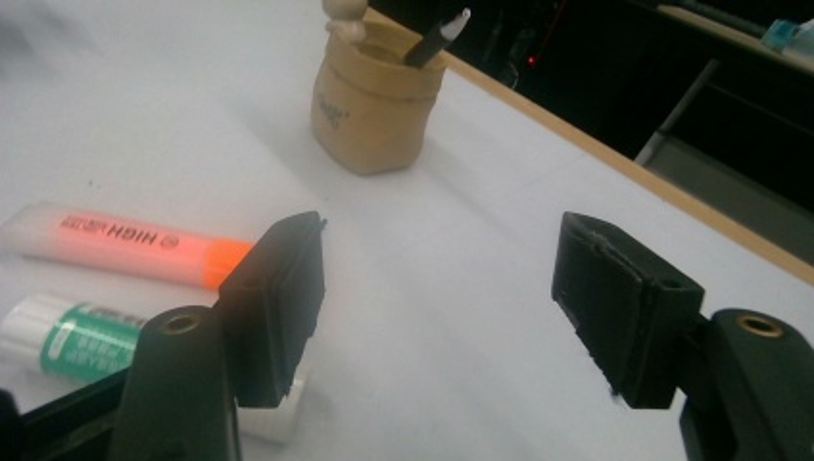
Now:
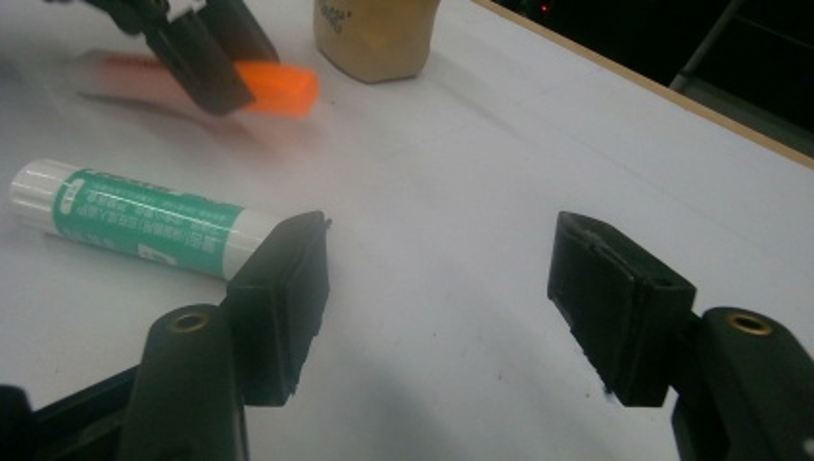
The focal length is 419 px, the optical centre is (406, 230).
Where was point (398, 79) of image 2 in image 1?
[391, 169]
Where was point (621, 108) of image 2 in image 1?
[603, 200]
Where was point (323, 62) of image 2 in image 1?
[319, 149]
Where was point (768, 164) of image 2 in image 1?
[740, 262]
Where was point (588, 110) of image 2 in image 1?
[573, 202]
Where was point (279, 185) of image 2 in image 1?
hidden
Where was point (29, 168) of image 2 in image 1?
[20, 306]
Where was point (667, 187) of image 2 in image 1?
hidden
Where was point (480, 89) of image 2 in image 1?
[471, 179]
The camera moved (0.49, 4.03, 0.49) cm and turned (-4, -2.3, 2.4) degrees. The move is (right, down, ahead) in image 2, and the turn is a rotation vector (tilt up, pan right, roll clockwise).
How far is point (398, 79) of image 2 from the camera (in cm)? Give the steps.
In image 1: (391, 169)
Lens distortion: small
With the camera's turn undone = (391, 169) rotated by (4, 2.3, -2.4) degrees = (405, 139)
Shift in y = 139 - 79 = 60 px
Pixels from centre = 139 - 230 = -91 px
Depth = (focal length * move down - pixels from centre * move ahead) / shift = (419 * 4.03 - (-91) * 0.49) / 60 = (1688.57 - (-44.59)) / 60 = 1733.16 / 60 = 28.9 cm
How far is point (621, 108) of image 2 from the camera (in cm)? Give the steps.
In image 1: (603, 200)
Lens distortion: small
With the camera's turn undone = (603, 200) rotated by (4, 2.3, -2.4) degrees = (624, 161)
Shift in y = 161 - 108 = 53 px
Pixels from centre = 161 - 230 = -69 px
Depth = (focal length * move down - pixels from centre * move ahead) / shift = (419 * 4.03 - (-69) * 0.49) / 53 = (1688.57 - (-33.81)) / 53 = 1722.38 / 53 = 32.5 cm
